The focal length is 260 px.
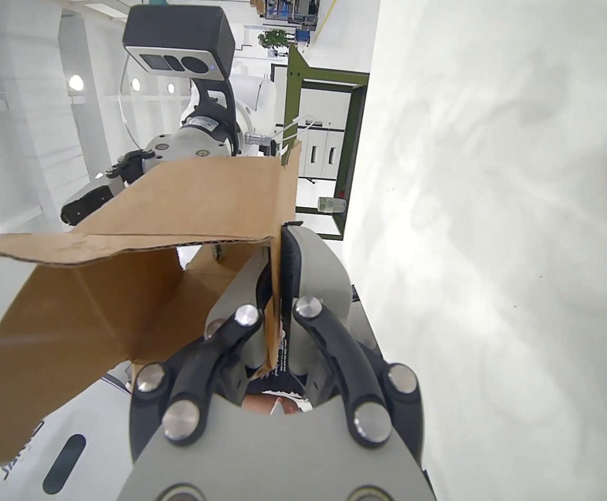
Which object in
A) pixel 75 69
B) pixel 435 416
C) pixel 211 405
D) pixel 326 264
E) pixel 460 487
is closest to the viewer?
pixel 211 405

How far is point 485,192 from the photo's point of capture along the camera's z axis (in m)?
0.227

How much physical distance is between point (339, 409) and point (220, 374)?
0.034m

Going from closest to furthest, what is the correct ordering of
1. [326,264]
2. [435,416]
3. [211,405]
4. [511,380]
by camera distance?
1. [211,405]
2. [326,264]
3. [511,380]
4. [435,416]

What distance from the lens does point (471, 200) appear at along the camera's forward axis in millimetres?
244

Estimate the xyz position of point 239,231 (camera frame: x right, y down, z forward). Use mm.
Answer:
(-26, -7, 98)

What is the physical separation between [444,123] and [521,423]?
289 millimetres

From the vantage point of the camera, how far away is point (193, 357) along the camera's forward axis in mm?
70

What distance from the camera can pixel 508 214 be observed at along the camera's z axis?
203 mm

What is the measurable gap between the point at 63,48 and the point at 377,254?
219.62 inches

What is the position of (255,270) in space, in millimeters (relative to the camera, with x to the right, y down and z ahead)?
(-21, 9, 105)

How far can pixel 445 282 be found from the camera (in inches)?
11.03

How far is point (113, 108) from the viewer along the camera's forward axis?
157.14 inches

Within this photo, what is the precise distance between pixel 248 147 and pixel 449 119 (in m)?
0.226

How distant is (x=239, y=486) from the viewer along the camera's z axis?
47 millimetres

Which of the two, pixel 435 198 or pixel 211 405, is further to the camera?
pixel 435 198

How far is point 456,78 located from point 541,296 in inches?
9.09

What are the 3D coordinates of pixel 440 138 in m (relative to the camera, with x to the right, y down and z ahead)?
(0.157, -0.128, 0.292)

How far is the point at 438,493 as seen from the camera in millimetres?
261

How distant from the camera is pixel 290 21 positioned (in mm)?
4585

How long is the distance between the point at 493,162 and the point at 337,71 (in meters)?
0.933

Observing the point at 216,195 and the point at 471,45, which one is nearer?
the point at 216,195

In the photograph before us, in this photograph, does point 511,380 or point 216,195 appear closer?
point 216,195
